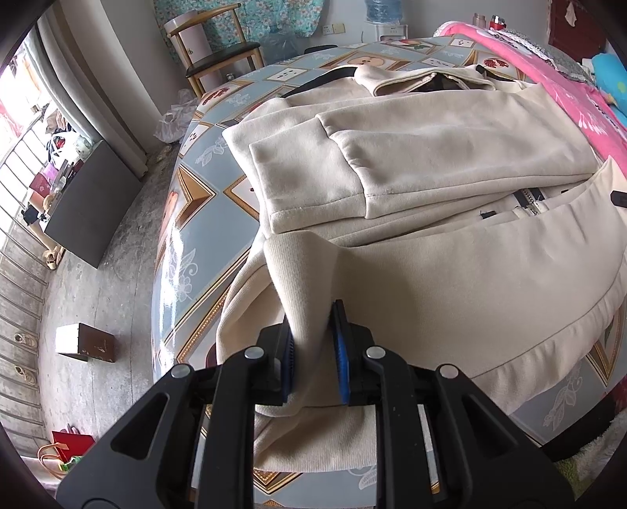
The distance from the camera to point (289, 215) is 14.9 cm.
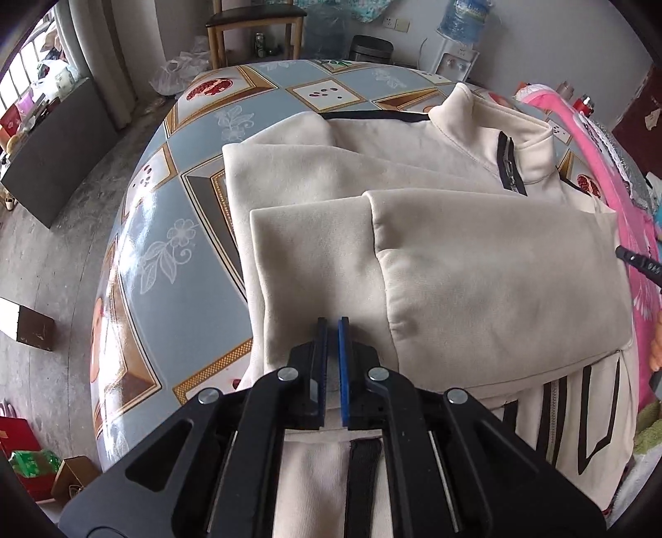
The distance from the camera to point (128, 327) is 12.2 cm.
